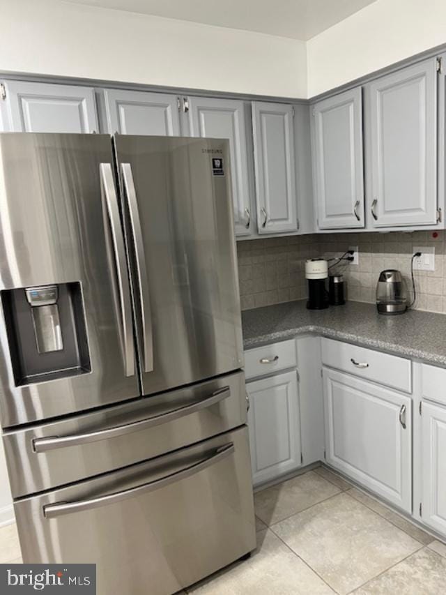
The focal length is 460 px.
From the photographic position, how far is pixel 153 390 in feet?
5.55

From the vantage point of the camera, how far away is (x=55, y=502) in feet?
5.15

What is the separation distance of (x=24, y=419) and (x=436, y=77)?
2155 mm

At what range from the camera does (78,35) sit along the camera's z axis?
2.01m

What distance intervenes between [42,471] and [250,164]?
1.80 meters

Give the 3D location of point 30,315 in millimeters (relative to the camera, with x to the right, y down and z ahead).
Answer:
(-641, 60, 1526)

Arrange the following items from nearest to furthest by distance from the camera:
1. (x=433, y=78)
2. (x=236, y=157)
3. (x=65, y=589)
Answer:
(x=65, y=589) → (x=433, y=78) → (x=236, y=157)

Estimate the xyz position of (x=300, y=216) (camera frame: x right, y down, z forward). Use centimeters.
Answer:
(47, -48, 275)

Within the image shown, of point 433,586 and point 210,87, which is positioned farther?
point 210,87

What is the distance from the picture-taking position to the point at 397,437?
2.13 metres

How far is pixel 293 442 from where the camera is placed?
2551 mm

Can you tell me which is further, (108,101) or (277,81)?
(277,81)

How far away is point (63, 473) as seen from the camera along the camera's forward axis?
5.15ft

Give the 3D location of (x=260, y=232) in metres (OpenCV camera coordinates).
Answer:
(0.21, -0.37, 2.59)

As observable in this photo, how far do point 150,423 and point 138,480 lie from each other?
22cm

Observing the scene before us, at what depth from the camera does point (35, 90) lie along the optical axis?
6.41ft

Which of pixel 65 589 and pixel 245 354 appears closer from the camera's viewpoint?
pixel 65 589

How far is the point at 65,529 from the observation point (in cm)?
159

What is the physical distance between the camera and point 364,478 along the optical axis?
93.3 inches

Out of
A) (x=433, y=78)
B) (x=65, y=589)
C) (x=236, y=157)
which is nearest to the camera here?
(x=65, y=589)

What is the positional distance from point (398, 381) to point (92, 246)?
1451 mm

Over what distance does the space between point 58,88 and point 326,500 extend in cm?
239

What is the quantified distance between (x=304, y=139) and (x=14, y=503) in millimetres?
2313
